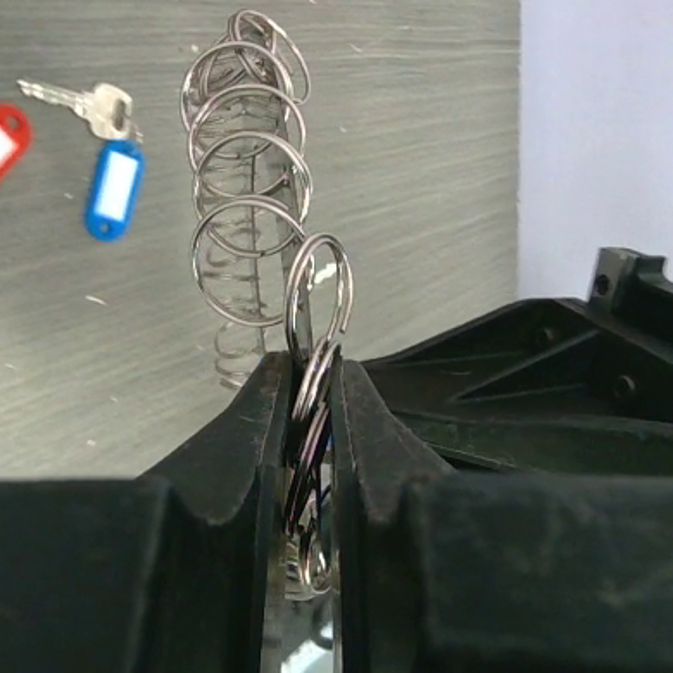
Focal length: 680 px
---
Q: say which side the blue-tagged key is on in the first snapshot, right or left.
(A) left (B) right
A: A
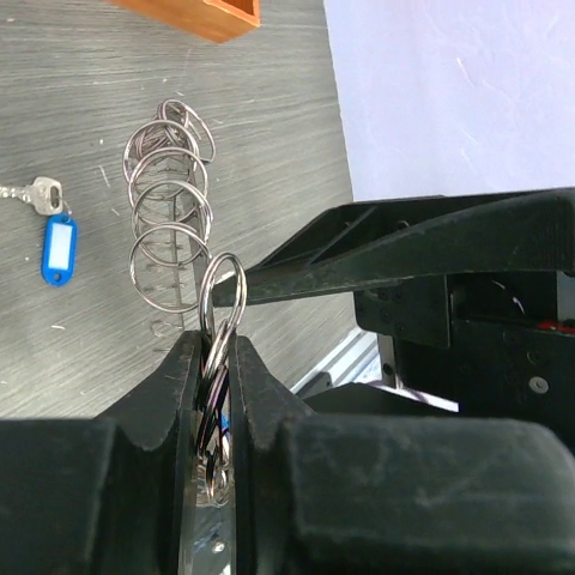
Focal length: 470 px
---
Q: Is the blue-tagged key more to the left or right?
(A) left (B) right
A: A
